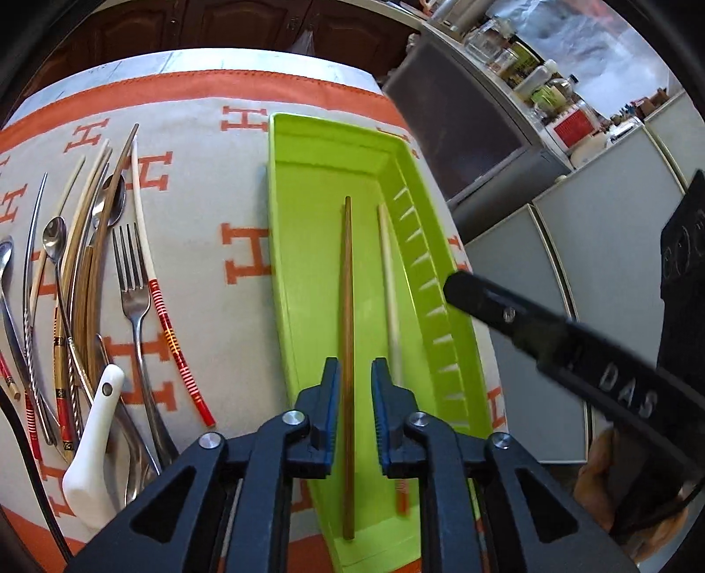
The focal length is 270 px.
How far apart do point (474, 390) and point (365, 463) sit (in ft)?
0.274

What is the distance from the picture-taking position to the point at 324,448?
0.071 m

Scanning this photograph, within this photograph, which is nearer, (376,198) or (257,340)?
(257,340)

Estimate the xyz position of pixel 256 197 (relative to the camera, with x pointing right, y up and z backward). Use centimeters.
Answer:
(-6.9, 7.5, -18.1)

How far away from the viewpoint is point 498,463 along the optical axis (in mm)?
54

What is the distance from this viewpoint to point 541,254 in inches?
17.10

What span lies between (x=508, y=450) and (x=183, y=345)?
0.523ft

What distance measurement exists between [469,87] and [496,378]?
67.7 centimetres

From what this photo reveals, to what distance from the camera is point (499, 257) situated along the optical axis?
0.529 meters

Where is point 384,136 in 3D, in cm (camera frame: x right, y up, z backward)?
(2.8, 13.6, -19.7)

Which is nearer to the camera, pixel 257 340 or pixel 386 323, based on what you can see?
pixel 257 340

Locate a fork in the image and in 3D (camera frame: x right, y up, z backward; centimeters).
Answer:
(131, 282), at (-13.4, 1.0, -12.6)

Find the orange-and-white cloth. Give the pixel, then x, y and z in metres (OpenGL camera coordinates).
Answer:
(211, 185), at (-0.103, 0.084, -0.169)

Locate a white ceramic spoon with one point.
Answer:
(92,459)

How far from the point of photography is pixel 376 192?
0.753ft

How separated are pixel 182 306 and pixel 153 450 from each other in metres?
0.088

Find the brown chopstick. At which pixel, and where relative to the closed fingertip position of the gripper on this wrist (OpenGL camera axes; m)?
(347, 352), offset (-0.002, 0.001, -0.037)

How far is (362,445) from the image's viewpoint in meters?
0.154

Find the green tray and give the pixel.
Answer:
(282,246)

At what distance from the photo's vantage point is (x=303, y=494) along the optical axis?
0.130m

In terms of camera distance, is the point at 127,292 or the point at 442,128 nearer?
the point at 127,292

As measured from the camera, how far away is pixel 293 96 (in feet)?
0.782
